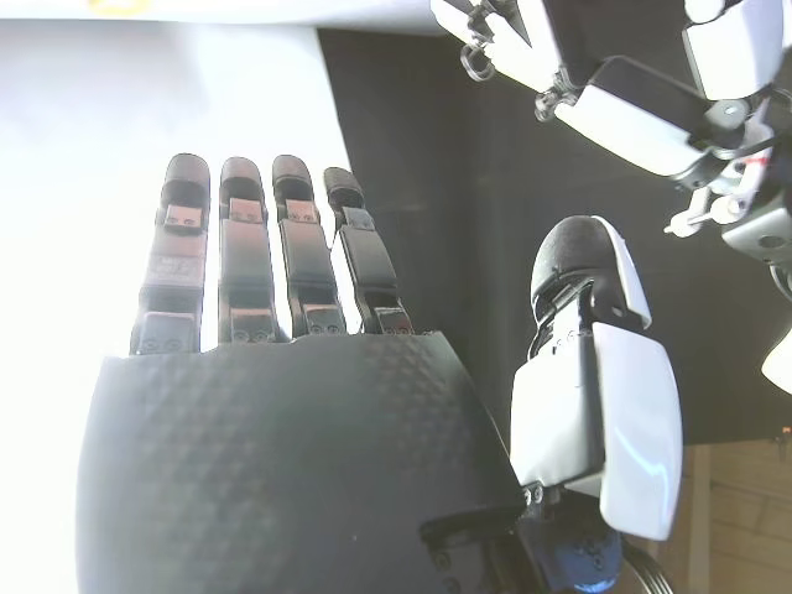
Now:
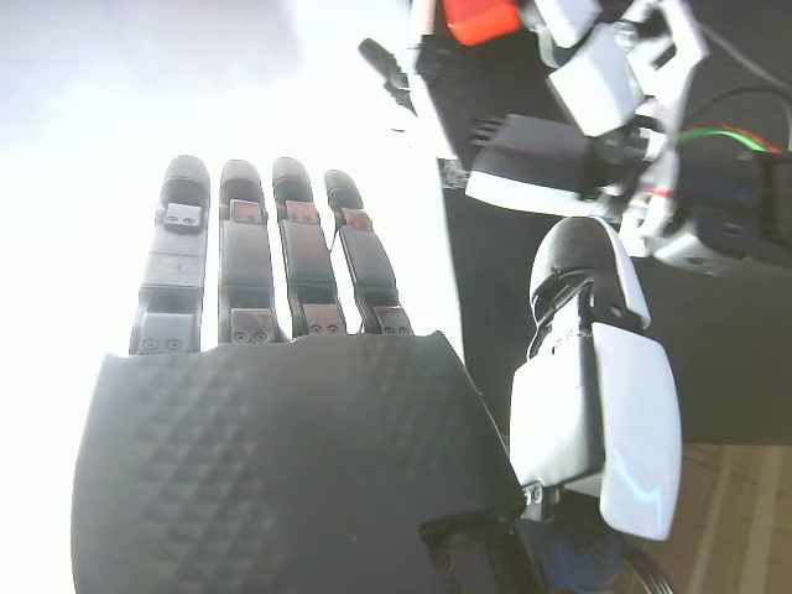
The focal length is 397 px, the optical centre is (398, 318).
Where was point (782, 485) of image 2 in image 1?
[712, 476]
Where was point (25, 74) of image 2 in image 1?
out of view
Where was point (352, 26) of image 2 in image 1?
[265, 74]
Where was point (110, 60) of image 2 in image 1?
[0, 115]
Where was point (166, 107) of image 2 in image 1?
[66, 161]
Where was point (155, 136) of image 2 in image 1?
[54, 192]
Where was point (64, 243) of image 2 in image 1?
out of view
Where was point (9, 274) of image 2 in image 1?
out of view
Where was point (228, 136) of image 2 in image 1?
[137, 188]
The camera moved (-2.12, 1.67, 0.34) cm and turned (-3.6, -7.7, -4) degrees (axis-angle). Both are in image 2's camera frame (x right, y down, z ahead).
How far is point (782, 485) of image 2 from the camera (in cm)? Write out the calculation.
Match in image 1: (712, 476)
Lens distortion: too large to triangulate
Estimated depth ~ 154.4 cm
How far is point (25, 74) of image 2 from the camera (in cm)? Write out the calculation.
Match in image 1: out of view, so can't triangulate
Estimated depth ~ 27.7 cm
